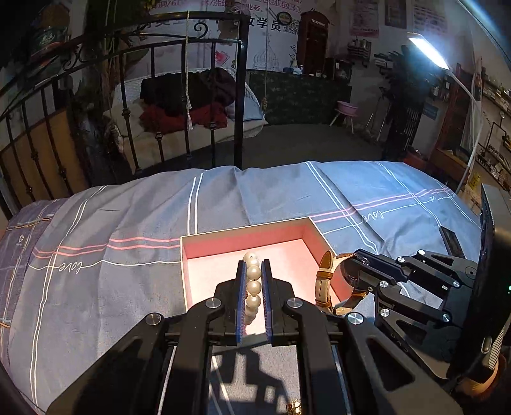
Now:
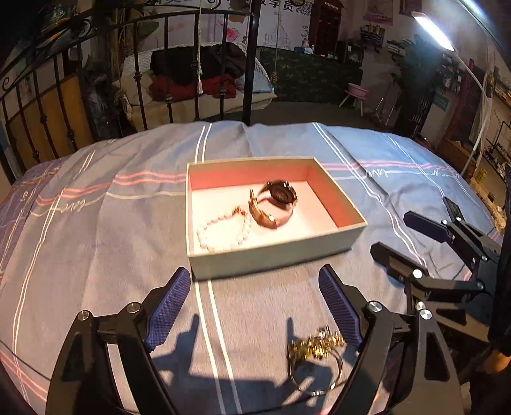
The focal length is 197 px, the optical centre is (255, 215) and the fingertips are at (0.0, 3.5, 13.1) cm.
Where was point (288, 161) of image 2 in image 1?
[282, 223]
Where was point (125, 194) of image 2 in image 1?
[121, 261]
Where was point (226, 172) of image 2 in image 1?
[220, 240]
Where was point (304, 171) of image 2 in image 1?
[299, 230]
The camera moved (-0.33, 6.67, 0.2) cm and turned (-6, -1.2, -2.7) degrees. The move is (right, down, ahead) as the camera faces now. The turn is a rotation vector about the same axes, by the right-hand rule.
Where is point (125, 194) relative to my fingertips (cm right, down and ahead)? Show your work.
Same point in image 1: (121, 261)
Lens distortion: too large to triangulate
Depth by eye ~ 25.4 cm
Right of the camera ~ -20.1 cm
Down from the camera ~ -3.2 cm
Offset = (right, down, depth) - fingertips = (-20.1, -3.2, 25.4) - (0.0, 3.5, 13.1) = (-20.1, -6.7, 12.3) cm
Between the fingers? no
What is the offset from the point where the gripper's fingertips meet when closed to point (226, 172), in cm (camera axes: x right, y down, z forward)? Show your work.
Same point in image 1: (220, 240)
Lens distortion: small
With the camera's turn undone = (220, 240) rotated by (6, 1.2, 2.7) degrees = (224, 218)
Disparity in y = 218 - 172 = 46 px
Pixels from centre = 218 - 215 = 3 px
Depth = (focal length * move down - pixels from centre * move ahead) / disparity = (197 * 6.67 - 3 * 0.2) / 46 = (1313.99 - 0.6) / 46 = 1313.39 / 46 = 28.6 cm
Right of the camera = (x - centre x) * depth / focal length = (226 - 255) * 28.6 / 197 = -4.2 cm
Down from the camera = (y - centre y) * depth / focal length = (172 - 215) * 28.6 / 197 = -6.2 cm
Offset = (right, down, depth) - fingertips = (-4.2, -6.2, 28.6) - (0.0, 3.5, 13.1) = (-4.2, -9.7, 15.5) cm
Between the fingers? no
